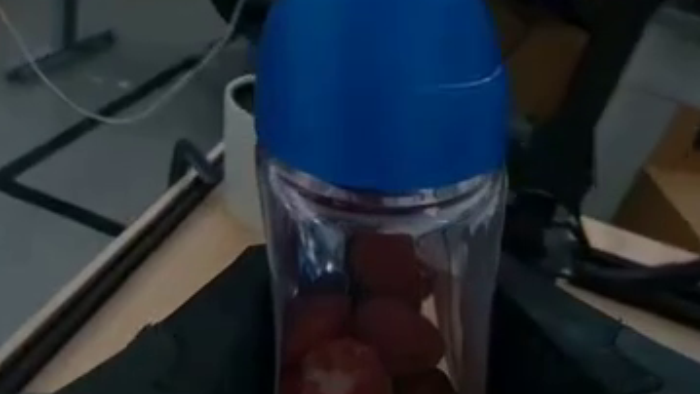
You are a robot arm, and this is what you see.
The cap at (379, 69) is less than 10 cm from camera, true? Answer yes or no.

Yes.

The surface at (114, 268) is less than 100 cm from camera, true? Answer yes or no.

Yes.

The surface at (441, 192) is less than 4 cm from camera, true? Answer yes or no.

No.

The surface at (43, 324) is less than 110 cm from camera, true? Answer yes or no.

Yes.

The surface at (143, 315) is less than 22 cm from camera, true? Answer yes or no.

No.

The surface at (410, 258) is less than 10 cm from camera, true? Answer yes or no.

Yes.

